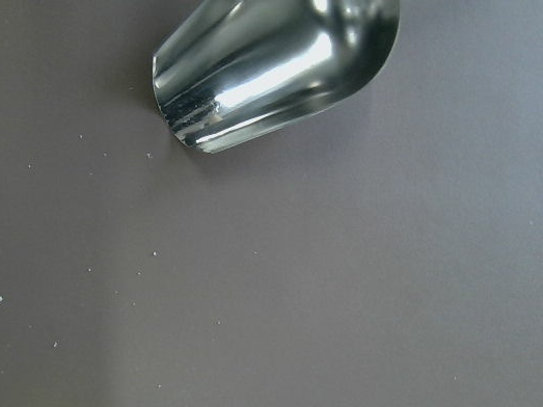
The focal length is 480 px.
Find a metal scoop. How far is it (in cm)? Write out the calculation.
Position in the image: (248, 68)
Endpoints: (153, 76), (373, 76)
Size in the image = 373 − 153 = 220 px
Actual size ≈ 12.9 cm
Distance = focal length × actual size ÷ size in the image = 480 × 12.9 ÷ 220 = 28.1 cm
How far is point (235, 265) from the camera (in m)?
0.318
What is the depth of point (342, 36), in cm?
28.3
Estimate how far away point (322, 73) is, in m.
0.285
